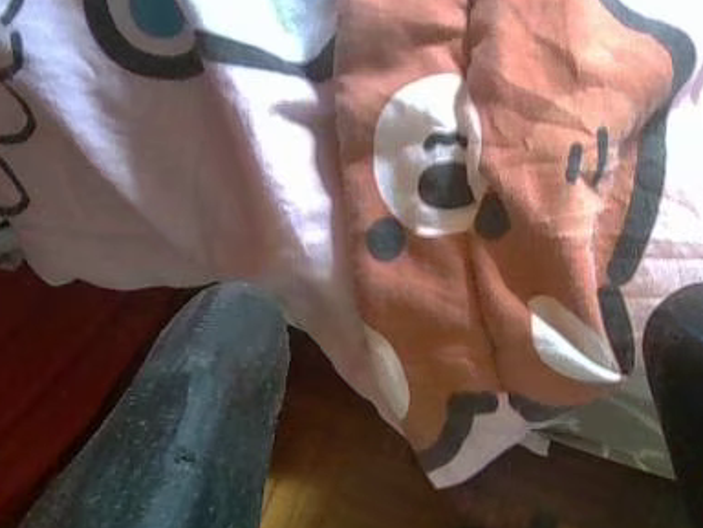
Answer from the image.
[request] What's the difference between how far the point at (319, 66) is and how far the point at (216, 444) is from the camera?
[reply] Approx. 202 mm.
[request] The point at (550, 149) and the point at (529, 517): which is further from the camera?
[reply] The point at (529, 517).
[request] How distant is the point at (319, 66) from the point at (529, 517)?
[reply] Approx. 502 mm.
